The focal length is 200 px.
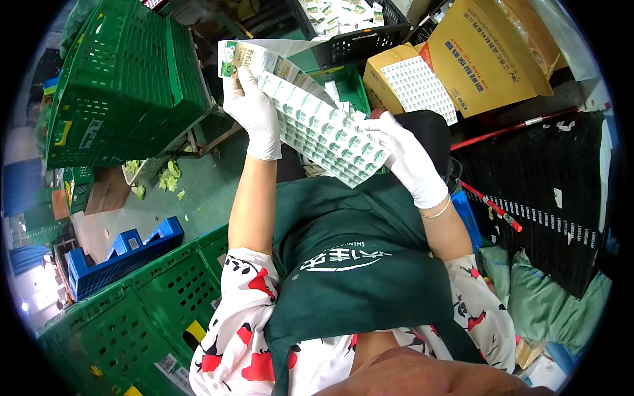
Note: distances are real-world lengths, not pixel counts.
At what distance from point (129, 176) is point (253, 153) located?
4.988 ft

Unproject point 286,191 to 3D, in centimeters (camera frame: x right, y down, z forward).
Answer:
(-7.4, -1.5, 57.1)

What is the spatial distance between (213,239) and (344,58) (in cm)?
82.0

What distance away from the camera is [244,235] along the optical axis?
32.7 centimetres

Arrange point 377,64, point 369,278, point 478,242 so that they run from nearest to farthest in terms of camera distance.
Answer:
1. point 369,278
2. point 377,64
3. point 478,242

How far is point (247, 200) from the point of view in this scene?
31.6 cm

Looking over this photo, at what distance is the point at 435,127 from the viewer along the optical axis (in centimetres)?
39.6

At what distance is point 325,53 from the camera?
2.089 ft

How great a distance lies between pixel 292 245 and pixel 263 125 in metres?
0.343

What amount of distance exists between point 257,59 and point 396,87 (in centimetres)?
60.9

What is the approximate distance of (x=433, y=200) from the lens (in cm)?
27.3

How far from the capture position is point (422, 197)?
282mm

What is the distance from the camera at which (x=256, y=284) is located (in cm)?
26.9

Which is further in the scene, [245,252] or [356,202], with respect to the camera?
[356,202]

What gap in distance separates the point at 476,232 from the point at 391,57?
3.110 ft

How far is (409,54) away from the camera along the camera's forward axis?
606mm

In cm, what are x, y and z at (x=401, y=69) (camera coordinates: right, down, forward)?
(34.0, -49.3, 62.2)

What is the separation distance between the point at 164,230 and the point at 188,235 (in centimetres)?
20.7

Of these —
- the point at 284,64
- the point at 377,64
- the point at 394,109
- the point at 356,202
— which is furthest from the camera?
the point at 394,109

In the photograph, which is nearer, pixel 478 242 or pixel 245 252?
pixel 245 252

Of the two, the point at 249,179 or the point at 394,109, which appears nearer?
the point at 249,179

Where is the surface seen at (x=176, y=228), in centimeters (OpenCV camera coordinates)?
(-101.9, 24.0, 125.3)

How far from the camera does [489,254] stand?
0.762 m
